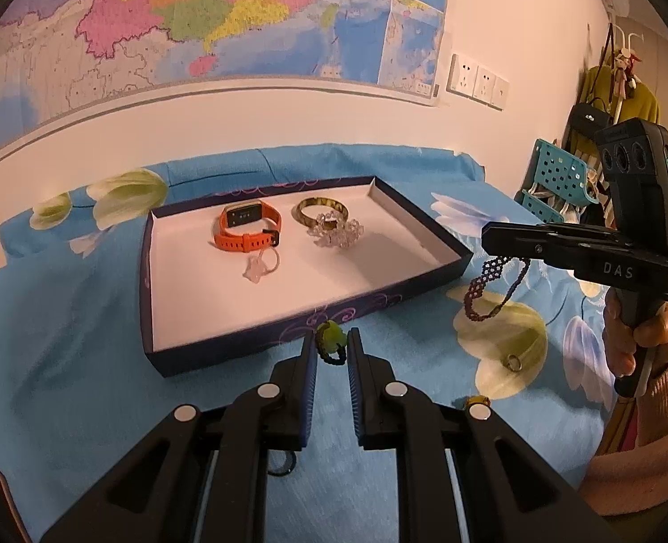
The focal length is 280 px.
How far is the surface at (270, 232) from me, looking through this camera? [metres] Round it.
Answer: approximately 0.25 metres
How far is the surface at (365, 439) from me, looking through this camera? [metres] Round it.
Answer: approximately 0.07 metres
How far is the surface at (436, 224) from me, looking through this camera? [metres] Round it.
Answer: approximately 0.29 metres
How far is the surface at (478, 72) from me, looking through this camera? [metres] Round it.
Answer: approximately 0.43 metres
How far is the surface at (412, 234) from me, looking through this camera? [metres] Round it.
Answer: approximately 0.32 metres
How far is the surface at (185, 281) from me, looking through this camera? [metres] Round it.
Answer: approximately 0.21 metres
